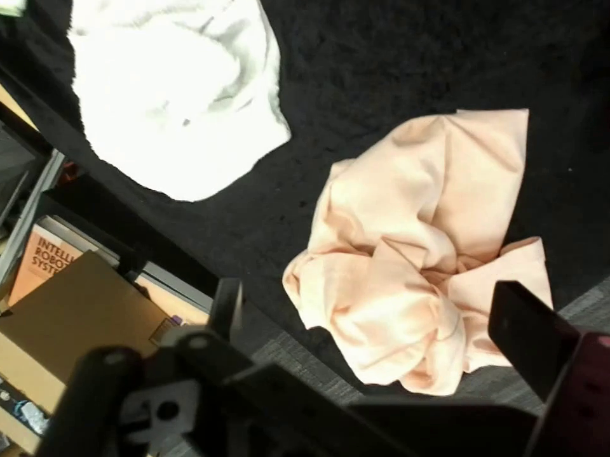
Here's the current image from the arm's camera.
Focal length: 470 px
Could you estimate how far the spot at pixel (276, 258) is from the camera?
46.4 centimeters
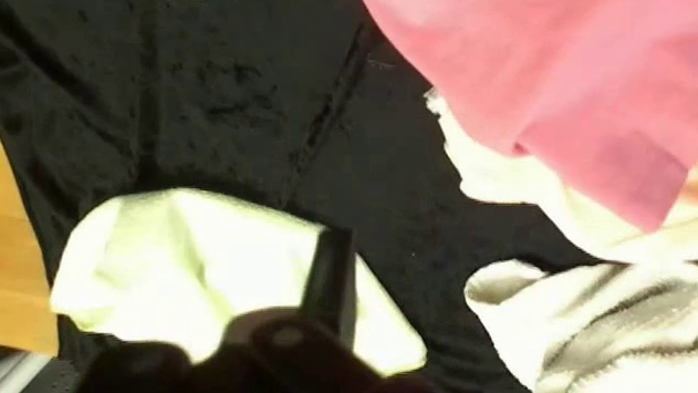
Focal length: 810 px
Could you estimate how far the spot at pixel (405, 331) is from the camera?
55.5 centimeters
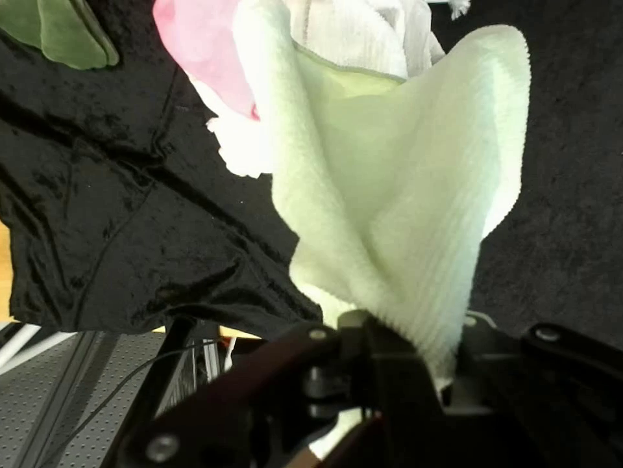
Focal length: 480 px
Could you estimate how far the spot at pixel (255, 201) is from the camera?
57.0 centimeters
